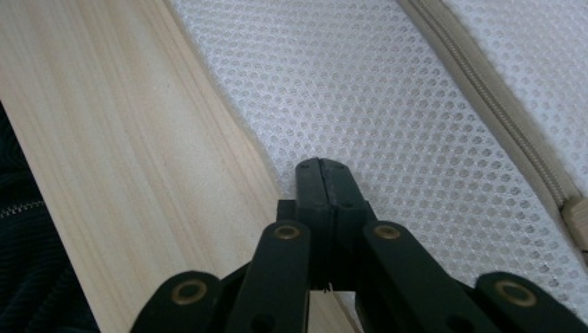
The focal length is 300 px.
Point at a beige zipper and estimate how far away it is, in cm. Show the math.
Pixel: (487, 104)
Edges: (494, 133), (525, 111)
Span in pixels = √((525 − 494)² + (133 − 111)²) = 38 px
Actual span ≈ 1.3 cm
Depth = focal length × actual span / span in pixels = 300 × 1.3 / 38 = 10.3 cm
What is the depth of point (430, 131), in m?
0.11
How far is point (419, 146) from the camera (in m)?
0.11
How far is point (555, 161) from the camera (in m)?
0.10
